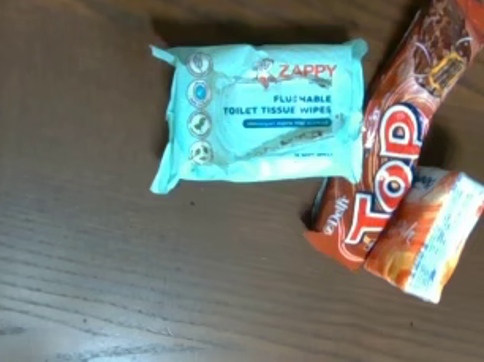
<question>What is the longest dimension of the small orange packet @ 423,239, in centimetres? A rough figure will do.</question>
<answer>7 centimetres.</answer>
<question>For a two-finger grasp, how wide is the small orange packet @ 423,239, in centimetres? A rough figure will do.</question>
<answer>4 centimetres.</answer>
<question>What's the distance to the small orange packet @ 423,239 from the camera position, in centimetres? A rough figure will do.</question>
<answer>29 centimetres.</answer>
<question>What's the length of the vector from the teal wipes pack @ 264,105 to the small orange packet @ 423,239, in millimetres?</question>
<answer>116 millimetres.</answer>
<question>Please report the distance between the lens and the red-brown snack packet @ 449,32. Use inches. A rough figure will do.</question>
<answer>11 inches.</answer>
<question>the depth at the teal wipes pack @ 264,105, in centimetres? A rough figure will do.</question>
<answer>27 centimetres.</answer>
